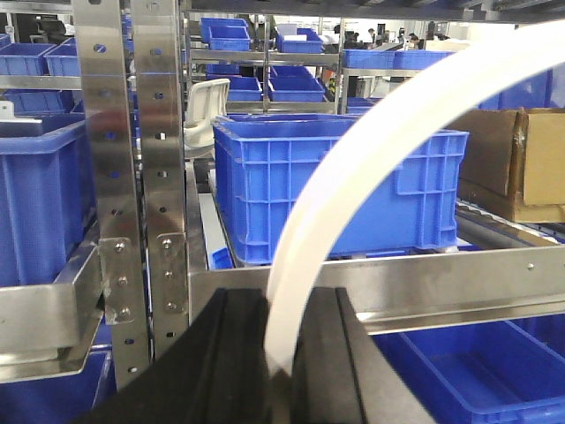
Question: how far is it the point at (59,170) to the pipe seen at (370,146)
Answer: Approx. 0.493 meters

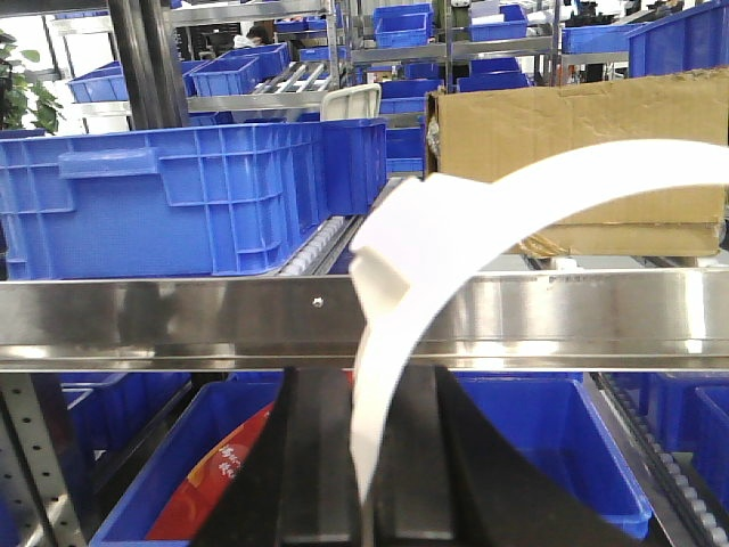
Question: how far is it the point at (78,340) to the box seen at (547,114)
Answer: Approx. 0.555 meters

